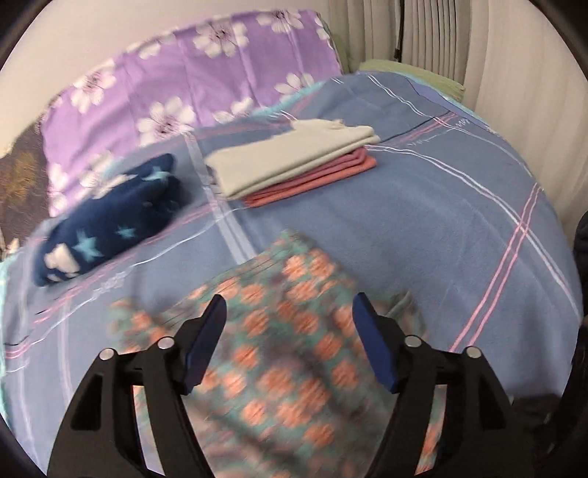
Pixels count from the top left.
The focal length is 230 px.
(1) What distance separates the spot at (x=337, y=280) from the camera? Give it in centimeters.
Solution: 19.1
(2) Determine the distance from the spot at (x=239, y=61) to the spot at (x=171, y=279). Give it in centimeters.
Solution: 93.6
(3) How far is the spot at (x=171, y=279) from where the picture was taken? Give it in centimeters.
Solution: 21.7
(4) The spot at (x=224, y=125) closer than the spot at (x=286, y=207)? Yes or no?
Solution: No
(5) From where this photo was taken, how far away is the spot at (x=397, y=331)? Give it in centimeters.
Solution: 7.9
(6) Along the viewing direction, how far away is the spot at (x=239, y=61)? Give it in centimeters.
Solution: 71.0
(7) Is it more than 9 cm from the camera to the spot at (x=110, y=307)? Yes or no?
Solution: Yes
